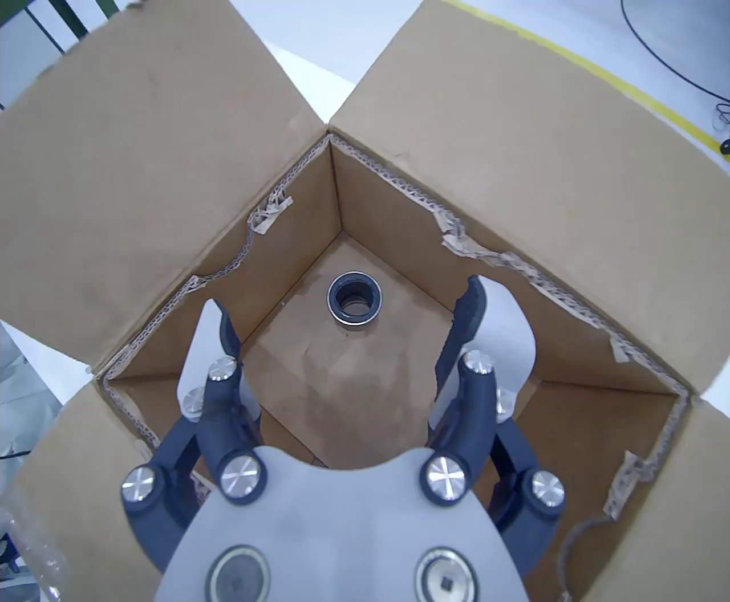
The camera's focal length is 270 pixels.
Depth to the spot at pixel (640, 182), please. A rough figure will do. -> Looks like 15cm.
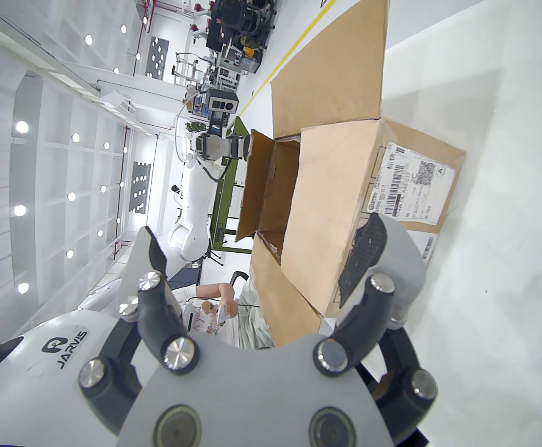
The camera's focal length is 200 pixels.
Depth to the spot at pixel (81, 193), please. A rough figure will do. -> Looks like 494cm.
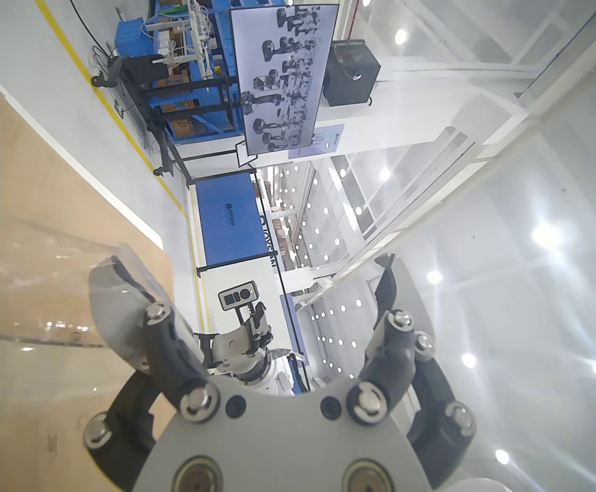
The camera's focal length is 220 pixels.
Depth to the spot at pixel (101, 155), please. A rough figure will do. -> Looks like 144cm.
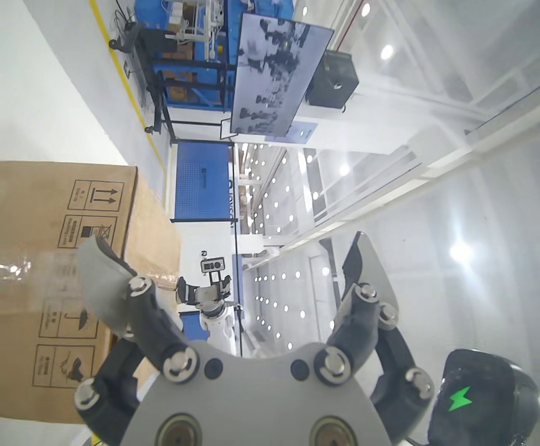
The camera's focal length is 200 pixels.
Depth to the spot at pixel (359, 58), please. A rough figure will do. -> Looks like 396cm.
